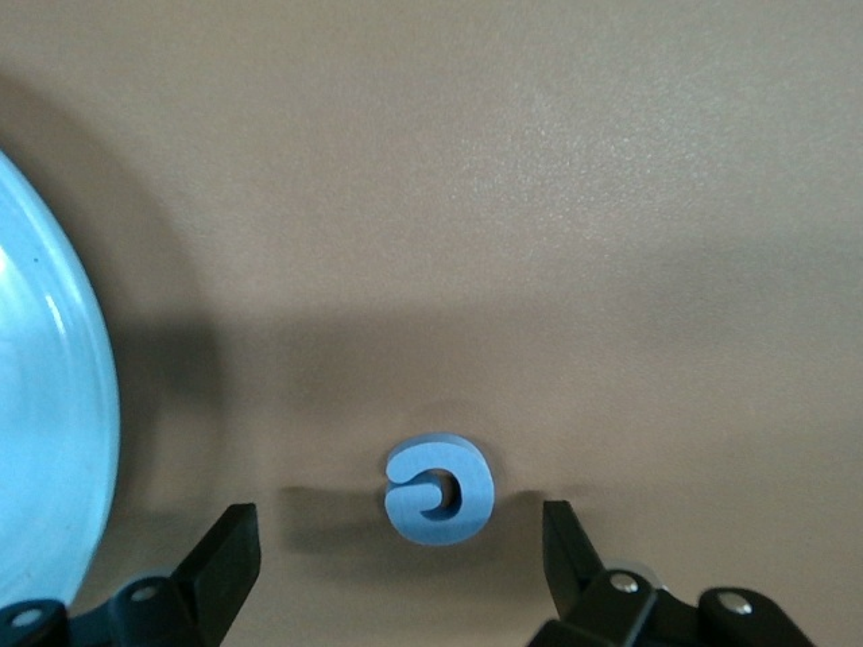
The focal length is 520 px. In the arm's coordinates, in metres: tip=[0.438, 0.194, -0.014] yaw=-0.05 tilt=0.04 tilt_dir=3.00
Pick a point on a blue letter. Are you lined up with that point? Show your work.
Blue letter: pixel (441, 489)
Spot straight below the gripper: (400, 515)
Gap right in the image ≈ 0.013 m
Gap up in the image ≈ 0.013 m
Image right, in the arm's axes = (cos(yaw), sin(yaw)) = (cos(-0.05), sin(-0.05)) = (0.999, -0.050)
Image up, in the arm's axes = (-sin(yaw), cos(yaw)) = (0.050, 0.999)
Move = gap right * image right + gap up * image up = 0.013 * (0.999, -0.050) + 0.013 * (0.050, 0.999) = (0.014, 0.012) m
New position = tip + move = (0.438, 0.194) + (0.014, 0.012) = (0.452, 0.206) m
Length of the move = sqrt(0.014^2 + 0.012^2) = 0.018 m
Lined up (within 0.02 m)? 0.018 < 0.02, so yes
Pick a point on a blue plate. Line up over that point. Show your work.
Blue plate: pixel (47, 432)
Spot straight below the gripper: (400, 515)
Gap right in the image ≈ -0.099 m
Gap up in the image ≈ 0.032 m
Image right, in the arm's axes = (cos(yaw), sin(yaw)) = (cos(-0.05), sin(-0.05)) = (0.999, -0.050)
Image up, in the arm's axes = (-sin(yaw), cos(yaw)) = (0.050, 0.999)
Move = gap right * image right + gap up * image up = -0.099 * (0.999, -0.050) + 0.032 * (0.050, 0.999) = (-0.097, 0.037) m
New position = tip + move = (0.438, 0.194) + (-0.097, 0.037) = (0.341, 0.231) m
Length of the move = sqrt((-0.097)^2 + 0.037^2) = 0.104 m
Lined up to begin with (within 0.02 m)? 0.104 >= 0.02, so no
